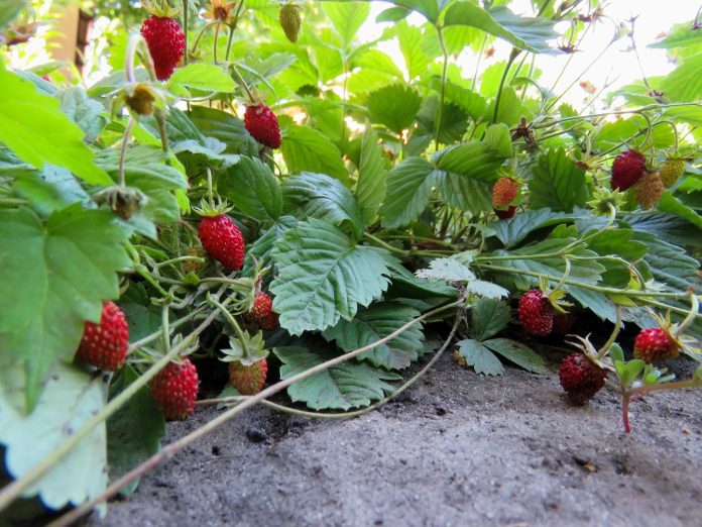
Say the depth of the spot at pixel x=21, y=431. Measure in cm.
It's 13.7 centimetres away.
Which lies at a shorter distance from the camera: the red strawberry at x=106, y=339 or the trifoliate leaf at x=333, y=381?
The red strawberry, it seems.
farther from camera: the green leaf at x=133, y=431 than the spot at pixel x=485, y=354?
no
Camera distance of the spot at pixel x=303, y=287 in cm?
Maybe 22.4 centimetres.
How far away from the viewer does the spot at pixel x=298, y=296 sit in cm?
Around 21.9 centimetres.
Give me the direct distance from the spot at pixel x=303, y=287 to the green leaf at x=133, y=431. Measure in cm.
Straight line: 7.5 centimetres.
